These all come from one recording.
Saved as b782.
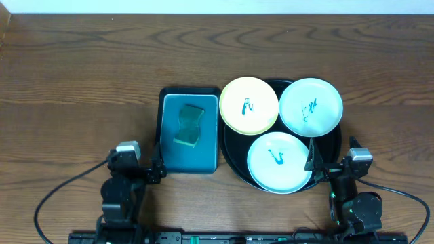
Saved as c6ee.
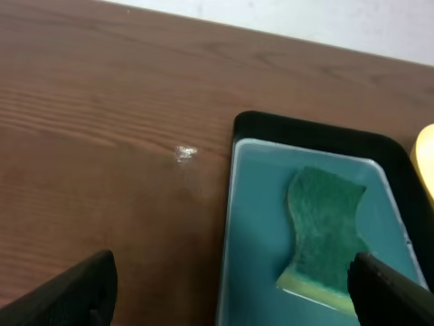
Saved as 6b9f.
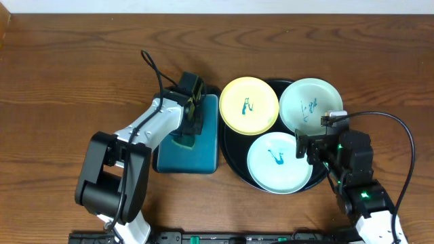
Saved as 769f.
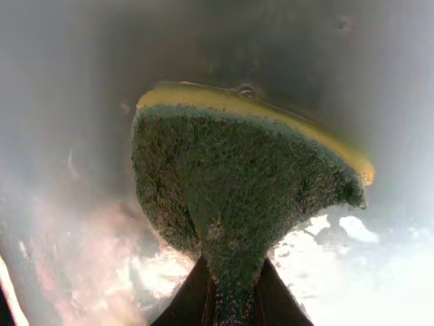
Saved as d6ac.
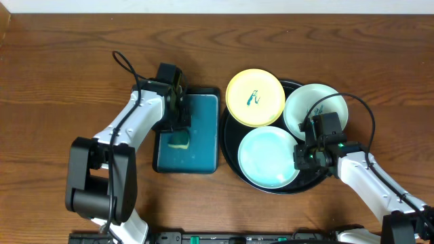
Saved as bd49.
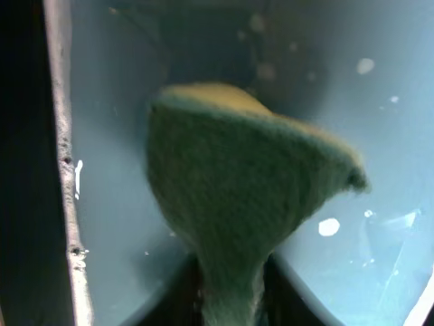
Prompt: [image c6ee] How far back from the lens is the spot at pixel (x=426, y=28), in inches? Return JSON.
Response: {"estimate_in": 20}

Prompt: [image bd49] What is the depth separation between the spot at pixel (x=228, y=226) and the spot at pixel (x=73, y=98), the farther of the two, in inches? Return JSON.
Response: {"estimate_in": 1}

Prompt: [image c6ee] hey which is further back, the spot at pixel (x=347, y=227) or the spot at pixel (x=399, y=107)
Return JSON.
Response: {"estimate": "spot at pixel (x=399, y=107)"}

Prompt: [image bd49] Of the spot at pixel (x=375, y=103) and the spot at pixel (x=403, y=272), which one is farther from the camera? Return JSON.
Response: {"estimate": "spot at pixel (x=403, y=272)"}

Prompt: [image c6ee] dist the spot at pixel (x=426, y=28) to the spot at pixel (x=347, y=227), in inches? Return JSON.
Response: {"estimate_in": 19}

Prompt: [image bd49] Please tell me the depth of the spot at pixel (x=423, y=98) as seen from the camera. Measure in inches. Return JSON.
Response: {"estimate_in": 4}

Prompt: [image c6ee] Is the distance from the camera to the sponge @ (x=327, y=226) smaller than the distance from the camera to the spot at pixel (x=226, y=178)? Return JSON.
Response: {"estimate": true}

